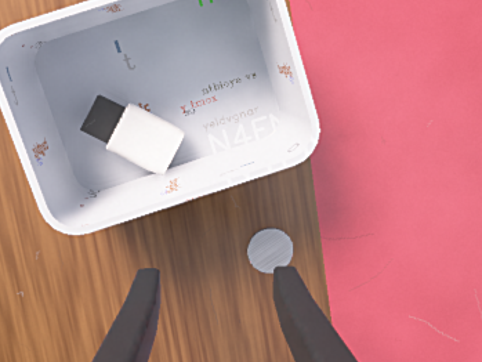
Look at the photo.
### To line the hand up with the tray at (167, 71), how far left or right, and how far up or down, in millimetres? No need to be exact. Format: JSON Use signs: + is right and up.
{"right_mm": -19, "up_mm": 70}

### To line the hand up with the plug, how far left or right, and how far up or down, in millimetres? No need to be exact. Format: JSON Use signs: + is right and up.
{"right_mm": -32, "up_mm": 47}

### how far left or right do the fingers have to go to be in line with the coin
Measure in millimetres. No need to be exact. Format: JSON Count right as positive.
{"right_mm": 26}

### How much lateral travel brings the tool tip in line with point (445, 254), in millimetres? No need to be exact. Format: JSON Positive means right.
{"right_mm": 109}

### can u tell if point (455, 250) is left or right of gripper
Format: JSON
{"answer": "right"}

### remaining TCP advance to the coin, in millimetres? No need to be exact. Format: JSON
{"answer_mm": 42}

